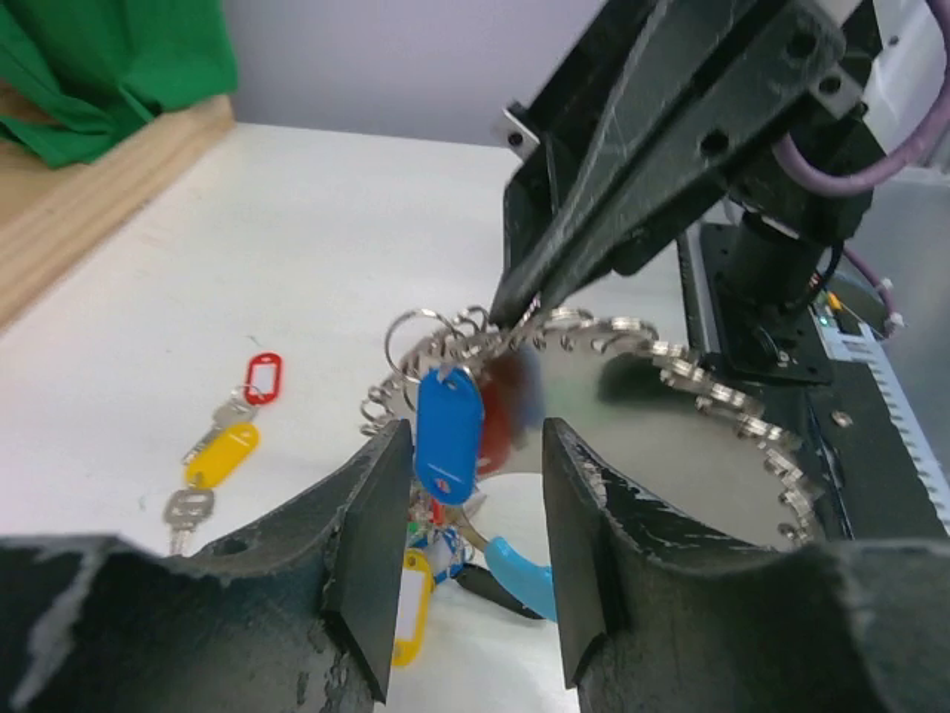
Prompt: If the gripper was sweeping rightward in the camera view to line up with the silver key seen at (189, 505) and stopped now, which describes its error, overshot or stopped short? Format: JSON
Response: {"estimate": "overshot"}

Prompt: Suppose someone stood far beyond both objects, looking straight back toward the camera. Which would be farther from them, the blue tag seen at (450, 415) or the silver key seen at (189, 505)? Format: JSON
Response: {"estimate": "the blue tag"}

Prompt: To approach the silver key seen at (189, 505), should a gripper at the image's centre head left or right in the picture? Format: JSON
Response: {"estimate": "left"}

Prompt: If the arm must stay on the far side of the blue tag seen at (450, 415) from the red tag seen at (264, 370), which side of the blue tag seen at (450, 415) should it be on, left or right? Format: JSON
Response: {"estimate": "right"}

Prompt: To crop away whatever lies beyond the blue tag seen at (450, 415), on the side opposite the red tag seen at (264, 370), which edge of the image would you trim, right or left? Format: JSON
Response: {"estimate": "right"}

